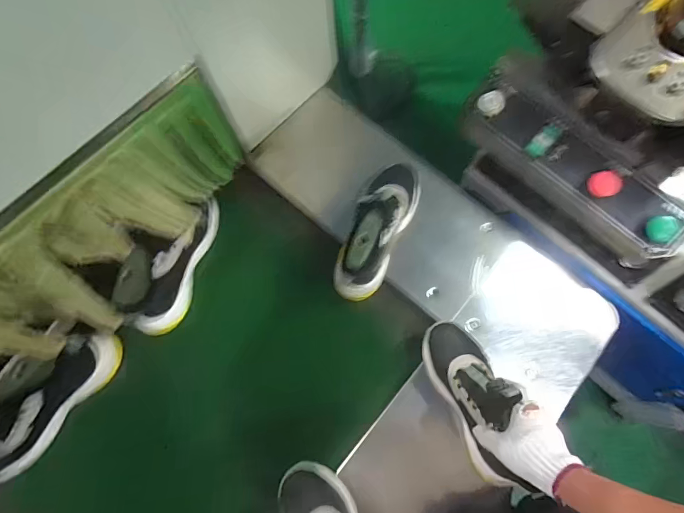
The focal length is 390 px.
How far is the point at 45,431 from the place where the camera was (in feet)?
2.209

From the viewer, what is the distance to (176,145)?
0.657m

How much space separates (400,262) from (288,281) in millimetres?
207

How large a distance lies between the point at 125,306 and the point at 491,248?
64.0 centimetres

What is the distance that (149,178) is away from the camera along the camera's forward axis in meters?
0.665

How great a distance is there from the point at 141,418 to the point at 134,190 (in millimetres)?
389

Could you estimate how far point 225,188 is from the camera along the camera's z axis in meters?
0.768

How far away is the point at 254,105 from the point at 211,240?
26.4 centimetres

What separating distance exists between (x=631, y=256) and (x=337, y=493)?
2.009ft

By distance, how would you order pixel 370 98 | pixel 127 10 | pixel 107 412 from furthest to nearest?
pixel 370 98
pixel 107 412
pixel 127 10

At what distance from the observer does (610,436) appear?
1.240 m

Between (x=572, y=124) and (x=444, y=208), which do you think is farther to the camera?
(x=444, y=208)

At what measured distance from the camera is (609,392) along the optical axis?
118.9cm

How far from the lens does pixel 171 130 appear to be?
0.633 m

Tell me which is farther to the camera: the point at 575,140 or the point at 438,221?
the point at 438,221

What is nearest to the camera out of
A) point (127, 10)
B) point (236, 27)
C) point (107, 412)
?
point (127, 10)

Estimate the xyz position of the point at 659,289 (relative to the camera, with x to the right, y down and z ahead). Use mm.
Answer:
(627, 66, 718)

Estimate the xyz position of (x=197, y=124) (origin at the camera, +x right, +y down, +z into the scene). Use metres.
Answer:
(-0.233, -0.216, 0.662)

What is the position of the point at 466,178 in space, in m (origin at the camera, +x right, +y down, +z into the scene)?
(0.286, -0.177, 0.866)

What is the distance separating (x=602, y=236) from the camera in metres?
0.640

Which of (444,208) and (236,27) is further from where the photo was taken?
(444,208)

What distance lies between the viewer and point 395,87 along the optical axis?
5.160 feet

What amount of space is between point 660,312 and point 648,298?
0.047m
